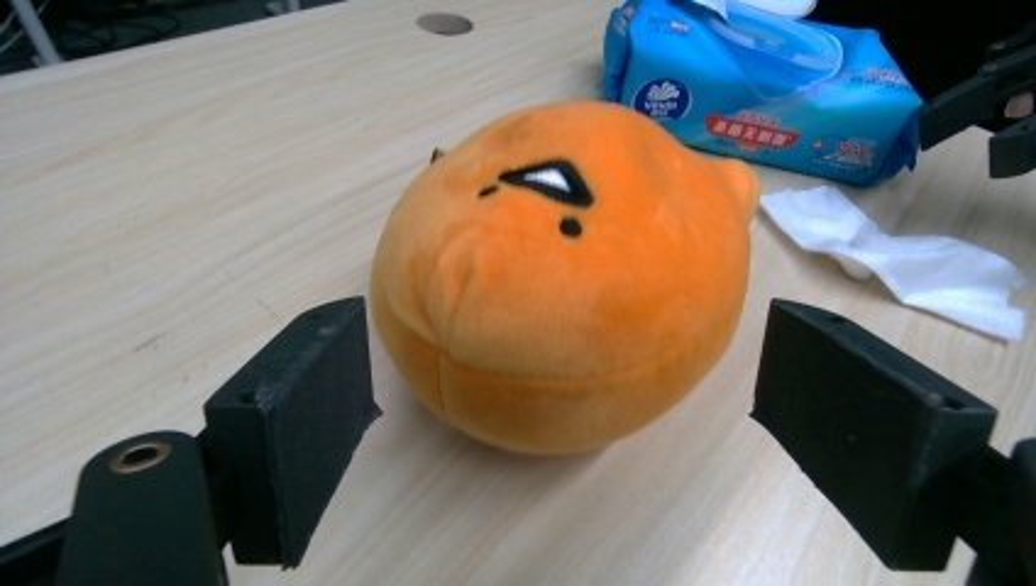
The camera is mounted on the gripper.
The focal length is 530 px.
### I need the width of the plush at pixel (563, 267).
A) 4.2 in
B) 2.0 in
A

### Estimate how far from the lens the plush at pixel (563, 267) is.
A) 5.2 in
B) 2.8 in
A

